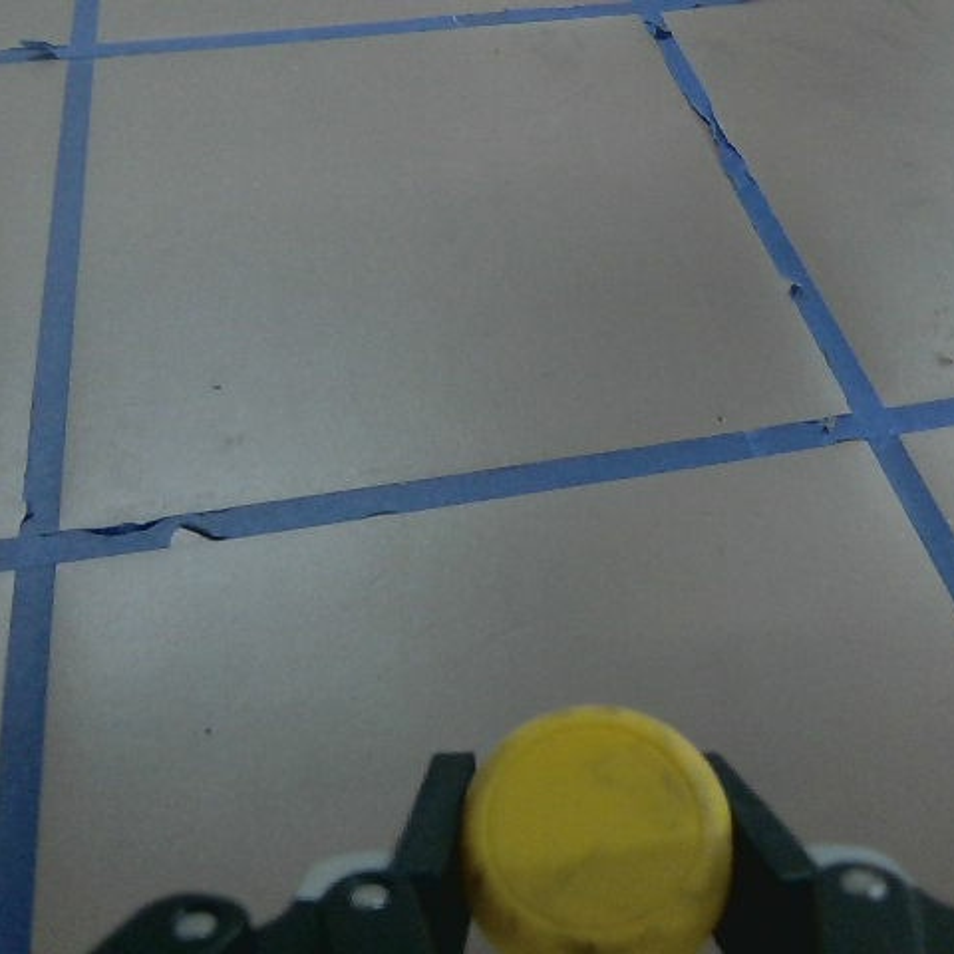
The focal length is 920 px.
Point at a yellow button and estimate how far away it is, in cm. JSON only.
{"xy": [595, 809], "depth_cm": 13.1}
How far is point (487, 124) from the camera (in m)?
0.36
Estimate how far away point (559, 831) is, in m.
0.13
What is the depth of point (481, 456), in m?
0.27
